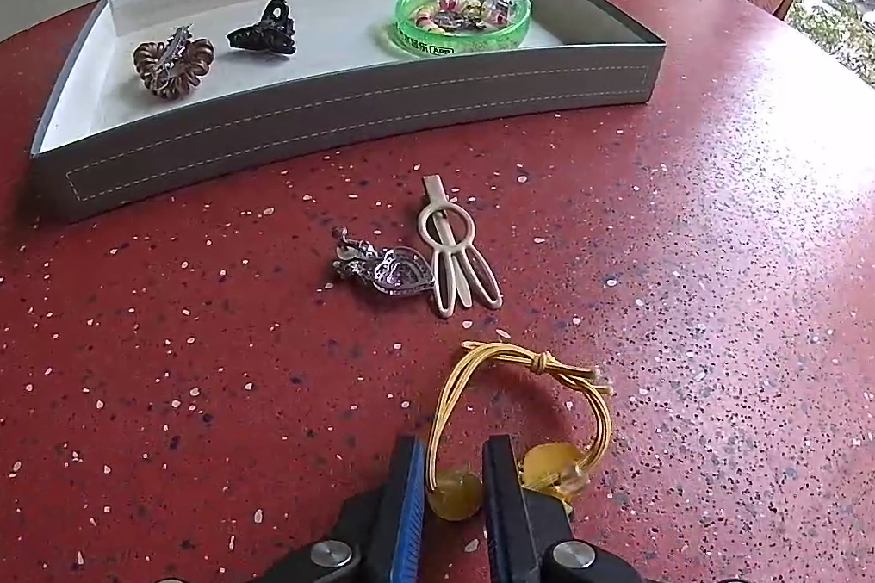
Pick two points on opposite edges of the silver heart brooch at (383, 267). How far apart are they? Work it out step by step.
True span ≈ 3.2 cm
Opposite edges: (336, 255), (432, 281)
Span in pixels = √((432 − 336)² + (281 − 255)²) = 99 px
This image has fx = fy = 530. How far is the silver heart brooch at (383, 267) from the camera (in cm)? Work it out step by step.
Distance = focal length × true span / span in pixels = 530 × 3.2 / 99 = 17.1 cm
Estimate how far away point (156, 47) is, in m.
0.225
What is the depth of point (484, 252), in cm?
18.0
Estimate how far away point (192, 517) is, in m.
0.120
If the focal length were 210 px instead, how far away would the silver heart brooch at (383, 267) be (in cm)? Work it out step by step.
Distance = focal length × true span / span in pixels = 210 × 3.2 / 99 = 6.8 cm
